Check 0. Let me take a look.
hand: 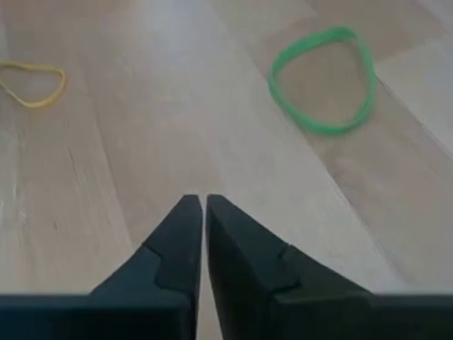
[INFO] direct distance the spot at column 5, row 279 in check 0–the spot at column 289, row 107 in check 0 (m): 0.157
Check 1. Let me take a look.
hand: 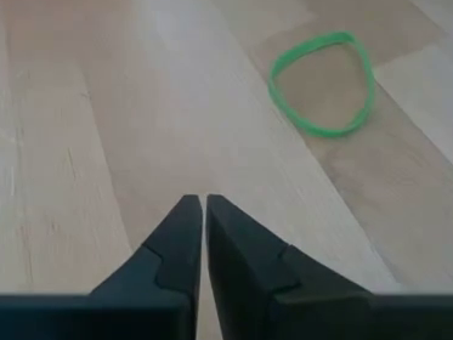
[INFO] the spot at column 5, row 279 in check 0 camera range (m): 0.172
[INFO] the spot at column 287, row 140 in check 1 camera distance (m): 0.194
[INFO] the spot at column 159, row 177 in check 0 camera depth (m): 0.190
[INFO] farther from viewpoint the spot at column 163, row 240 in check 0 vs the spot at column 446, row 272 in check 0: spot at column 446, row 272 in check 0
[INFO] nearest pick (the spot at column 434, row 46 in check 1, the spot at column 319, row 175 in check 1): spot at column 319, row 175 in check 1
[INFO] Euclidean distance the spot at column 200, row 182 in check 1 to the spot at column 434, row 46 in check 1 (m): 0.138
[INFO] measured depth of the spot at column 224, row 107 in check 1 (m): 0.208
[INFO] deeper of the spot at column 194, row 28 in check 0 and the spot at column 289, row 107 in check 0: spot at column 194, row 28 in check 0
